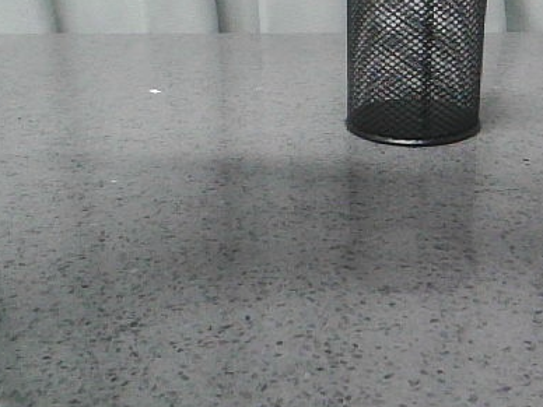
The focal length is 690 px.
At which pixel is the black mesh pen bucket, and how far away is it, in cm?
(421, 88), 37.0 cm
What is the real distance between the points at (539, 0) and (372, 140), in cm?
39.5
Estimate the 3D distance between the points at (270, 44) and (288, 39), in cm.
1.8
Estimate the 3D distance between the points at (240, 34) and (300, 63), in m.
0.08
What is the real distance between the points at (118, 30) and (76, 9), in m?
0.05
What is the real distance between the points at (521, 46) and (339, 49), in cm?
19.3
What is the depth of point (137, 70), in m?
0.72
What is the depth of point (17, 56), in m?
0.68
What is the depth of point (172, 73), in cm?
68.2
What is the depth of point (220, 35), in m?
0.71
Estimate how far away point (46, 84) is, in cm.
69.3
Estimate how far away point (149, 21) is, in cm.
67.0
